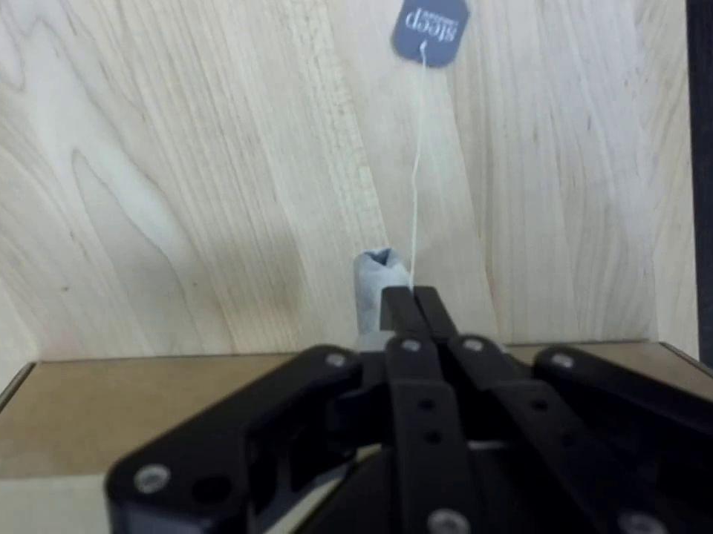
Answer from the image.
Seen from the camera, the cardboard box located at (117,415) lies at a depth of 8.1 in.
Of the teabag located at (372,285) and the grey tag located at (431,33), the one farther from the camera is the grey tag.
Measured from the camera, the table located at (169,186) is 8.9 in away.
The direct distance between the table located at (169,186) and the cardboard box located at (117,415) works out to 3.8 in.
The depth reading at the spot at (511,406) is 3.9 in.
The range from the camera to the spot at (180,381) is 9.2 in.
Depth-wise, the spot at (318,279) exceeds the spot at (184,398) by 1.3 in.
